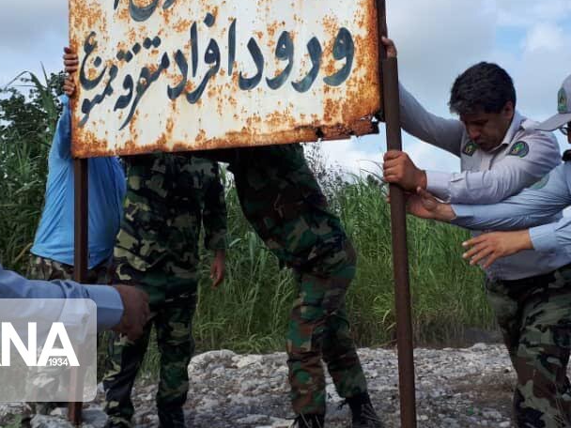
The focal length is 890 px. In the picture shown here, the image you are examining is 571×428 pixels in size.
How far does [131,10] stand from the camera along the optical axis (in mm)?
4302

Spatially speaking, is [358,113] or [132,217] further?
[132,217]

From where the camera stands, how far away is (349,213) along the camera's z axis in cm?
948

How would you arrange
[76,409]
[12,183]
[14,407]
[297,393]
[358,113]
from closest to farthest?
[358,113] → [297,393] → [76,409] → [14,407] → [12,183]

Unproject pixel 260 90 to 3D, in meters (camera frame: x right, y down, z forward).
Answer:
(-0.10, -0.50, 3.57)

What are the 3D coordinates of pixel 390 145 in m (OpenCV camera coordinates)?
(0.38, -0.25, 3.22)

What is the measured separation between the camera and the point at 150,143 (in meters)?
4.16

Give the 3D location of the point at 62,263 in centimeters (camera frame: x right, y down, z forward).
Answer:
(-117, 26, 482)

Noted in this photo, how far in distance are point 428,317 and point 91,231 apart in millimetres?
4650

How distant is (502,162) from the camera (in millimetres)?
3460

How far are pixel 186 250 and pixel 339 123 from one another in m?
1.46

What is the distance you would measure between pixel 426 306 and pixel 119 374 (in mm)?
4739

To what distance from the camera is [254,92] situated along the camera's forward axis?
11.8 feet

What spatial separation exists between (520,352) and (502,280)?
0.99ft

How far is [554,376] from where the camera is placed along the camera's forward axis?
3391 millimetres

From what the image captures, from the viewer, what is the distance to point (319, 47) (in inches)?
132

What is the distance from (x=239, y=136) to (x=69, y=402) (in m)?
2.11

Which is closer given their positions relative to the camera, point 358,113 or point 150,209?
point 358,113

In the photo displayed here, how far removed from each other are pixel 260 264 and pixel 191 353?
332cm

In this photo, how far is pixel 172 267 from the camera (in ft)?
14.6

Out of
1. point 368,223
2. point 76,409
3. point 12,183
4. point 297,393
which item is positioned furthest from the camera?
point 368,223

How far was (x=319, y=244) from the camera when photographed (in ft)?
13.3

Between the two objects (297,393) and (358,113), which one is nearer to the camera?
(358,113)
